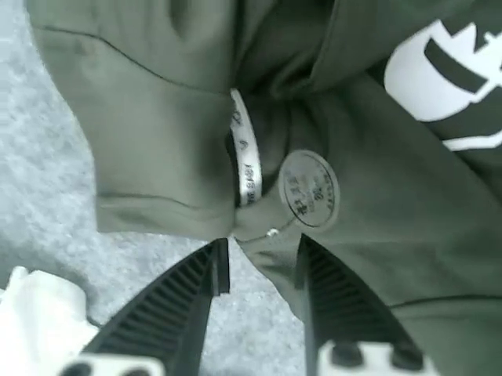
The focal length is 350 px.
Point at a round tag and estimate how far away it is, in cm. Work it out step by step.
Position in the image: (307, 190)
Opposite edges: (286, 160), (332, 214)
Span in the image = sqrt((332 - 286)**2 + (214 - 160)**2) = 71 px
Physical span ~ 3.4 cm
Distance = focal length * physical span / span in the image = 350 * 3.4 / 71 = 16.8 cm
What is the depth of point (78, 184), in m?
0.188
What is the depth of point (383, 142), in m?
0.159
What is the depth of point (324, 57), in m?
0.145
